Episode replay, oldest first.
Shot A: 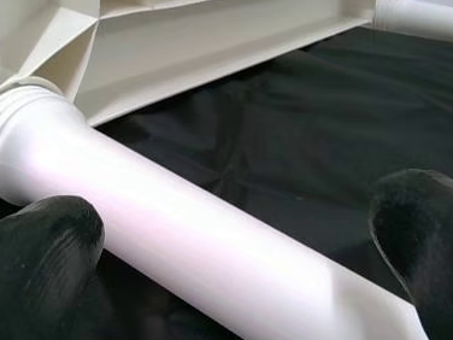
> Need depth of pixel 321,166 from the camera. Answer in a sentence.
From the viewpoint of this photo, pixel 321,166 is 280 millimetres away.
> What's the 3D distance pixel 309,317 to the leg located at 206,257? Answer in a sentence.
A straight line from pixel 309,317 to the leg located at 206,257 would be 33 millimetres long.
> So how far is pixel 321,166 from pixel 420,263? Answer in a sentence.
distance from pixel 321,166 to pixel 420,263 is roughly 196 millimetres
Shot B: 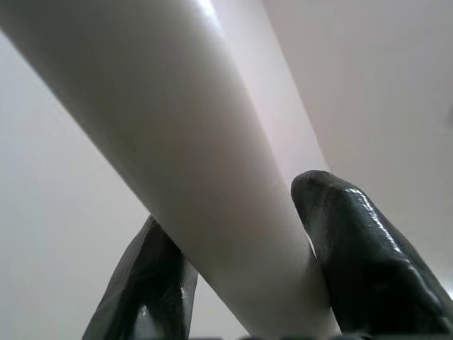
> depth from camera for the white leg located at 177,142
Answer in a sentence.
The white leg located at 177,142 sits 59 millimetres from the camera.
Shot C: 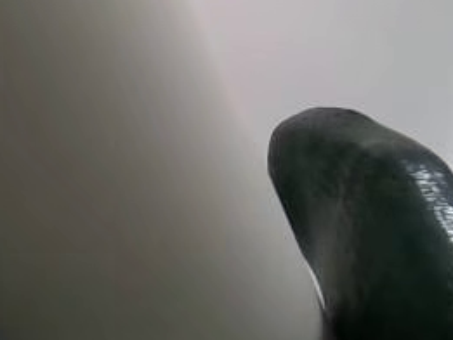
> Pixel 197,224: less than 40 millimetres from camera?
no
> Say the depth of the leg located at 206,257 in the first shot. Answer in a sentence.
The image puts the leg located at 206,257 in the first shot at a depth of 140 millimetres.
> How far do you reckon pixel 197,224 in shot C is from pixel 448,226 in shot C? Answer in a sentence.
Measured point to point, pixel 197,224 in shot C and pixel 448,226 in shot C are 24 millimetres apart.
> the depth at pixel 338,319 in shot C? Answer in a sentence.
The distance between the lens and pixel 338,319 in shot C is 76 millimetres.
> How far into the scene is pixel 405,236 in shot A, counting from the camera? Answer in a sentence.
The z-distance from the camera to pixel 405,236 in shot A is 91 millimetres.
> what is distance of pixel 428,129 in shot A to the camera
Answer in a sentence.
Pixel 428,129 in shot A appears at a camera distance of 355 millimetres.
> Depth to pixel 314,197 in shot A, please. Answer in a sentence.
The camera's distance to pixel 314,197 in shot A comes out to 251 millimetres.
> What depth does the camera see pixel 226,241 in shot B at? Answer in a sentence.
From where the picture was taken, pixel 226,241 in shot B is about 58 millimetres away.
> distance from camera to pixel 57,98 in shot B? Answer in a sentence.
The image puts pixel 57,98 in shot B at a depth of 60 millimetres.
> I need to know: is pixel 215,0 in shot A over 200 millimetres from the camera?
yes
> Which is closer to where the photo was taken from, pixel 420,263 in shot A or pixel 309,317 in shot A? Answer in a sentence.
Out of pixel 420,263 in shot A and pixel 309,317 in shot A, closest to the camera is pixel 420,263 in shot A.
